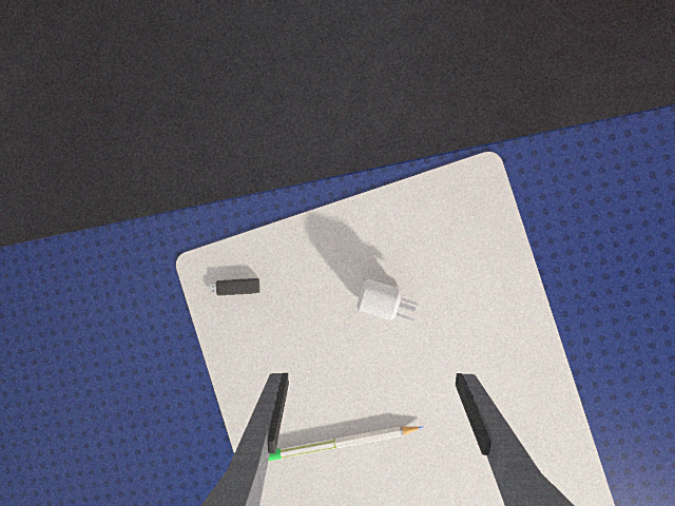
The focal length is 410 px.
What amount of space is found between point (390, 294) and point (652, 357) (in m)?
0.220

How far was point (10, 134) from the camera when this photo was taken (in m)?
1.298

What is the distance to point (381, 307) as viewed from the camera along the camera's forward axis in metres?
0.316

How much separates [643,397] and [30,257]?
0.551 m

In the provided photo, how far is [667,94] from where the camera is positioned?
1.096 metres

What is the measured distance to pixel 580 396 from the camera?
1.114ft

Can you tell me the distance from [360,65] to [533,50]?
47.3 cm

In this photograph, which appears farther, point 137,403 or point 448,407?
point 137,403

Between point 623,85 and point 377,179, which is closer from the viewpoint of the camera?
point 377,179

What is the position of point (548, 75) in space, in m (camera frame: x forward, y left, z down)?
(1.127, -0.576, -0.484)

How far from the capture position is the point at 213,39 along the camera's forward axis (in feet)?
4.015

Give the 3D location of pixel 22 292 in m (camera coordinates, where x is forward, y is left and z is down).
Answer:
(0.390, 0.297, 0.037)

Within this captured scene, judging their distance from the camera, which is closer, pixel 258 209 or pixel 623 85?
pixel 258 209

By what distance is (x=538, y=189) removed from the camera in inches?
13.39

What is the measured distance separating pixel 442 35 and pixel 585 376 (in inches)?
42.69

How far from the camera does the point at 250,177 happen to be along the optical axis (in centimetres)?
121.9

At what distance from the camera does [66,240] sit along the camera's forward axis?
0.385 m
